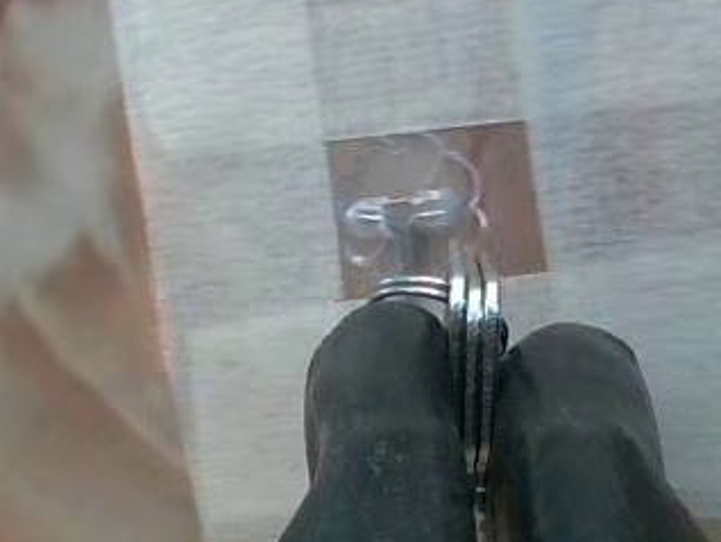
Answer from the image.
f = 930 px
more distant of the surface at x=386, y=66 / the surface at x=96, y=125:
surface at x=96, y=125
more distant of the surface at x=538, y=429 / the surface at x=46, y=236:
surface at x=46, y=236
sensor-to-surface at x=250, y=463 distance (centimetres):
15.8
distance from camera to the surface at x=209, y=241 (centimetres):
15.3
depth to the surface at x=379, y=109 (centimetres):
13.8
